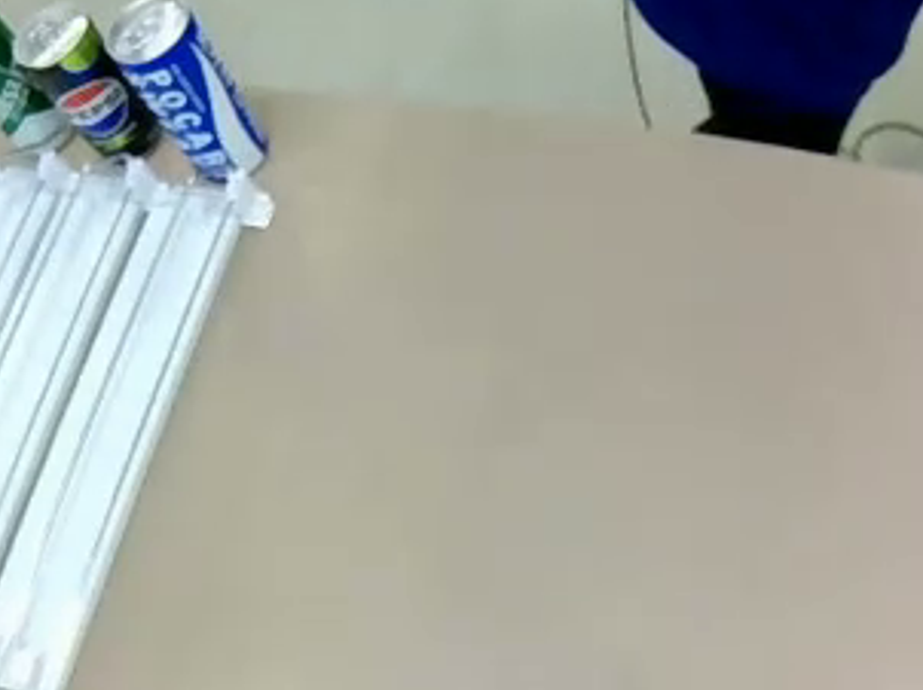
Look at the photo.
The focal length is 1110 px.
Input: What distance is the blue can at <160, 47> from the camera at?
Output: 59.1cm
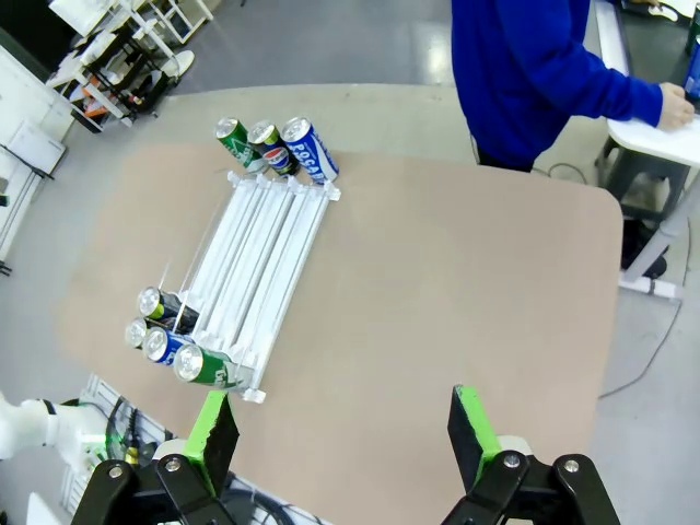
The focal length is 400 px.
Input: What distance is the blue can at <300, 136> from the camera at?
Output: 59.1cm
